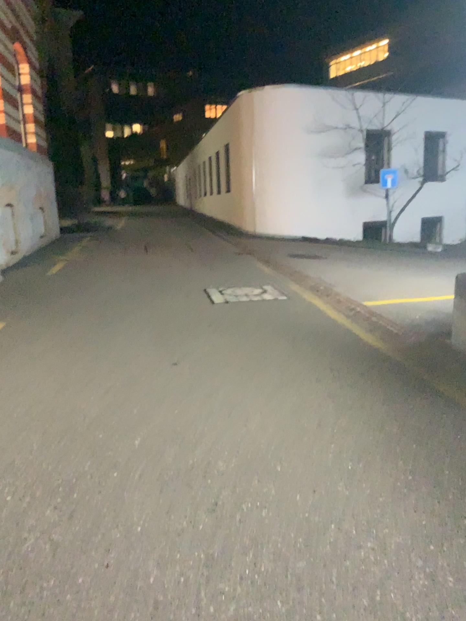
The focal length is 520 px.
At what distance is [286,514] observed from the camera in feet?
8.08

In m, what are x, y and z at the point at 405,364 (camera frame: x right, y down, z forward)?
(1.48, 0.52, 4.45)

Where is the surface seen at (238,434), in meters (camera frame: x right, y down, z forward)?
(0.04, 0.82, 3.27)

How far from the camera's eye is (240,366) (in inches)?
174

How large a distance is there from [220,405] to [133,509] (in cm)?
128

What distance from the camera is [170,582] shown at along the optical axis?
2.05m

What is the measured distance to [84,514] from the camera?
2.47 metres

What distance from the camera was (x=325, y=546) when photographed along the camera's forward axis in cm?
225

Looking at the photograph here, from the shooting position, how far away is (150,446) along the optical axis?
10.2ft

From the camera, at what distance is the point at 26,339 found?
16.4ft

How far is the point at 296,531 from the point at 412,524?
1.79 feet

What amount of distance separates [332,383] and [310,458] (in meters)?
1.19

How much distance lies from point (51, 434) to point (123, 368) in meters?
1.13

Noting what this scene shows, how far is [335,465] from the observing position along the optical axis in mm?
2895

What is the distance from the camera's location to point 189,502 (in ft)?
8.42

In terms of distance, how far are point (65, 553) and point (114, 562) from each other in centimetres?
23

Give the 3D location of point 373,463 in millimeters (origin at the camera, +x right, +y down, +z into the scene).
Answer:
(796, 896, 2920)
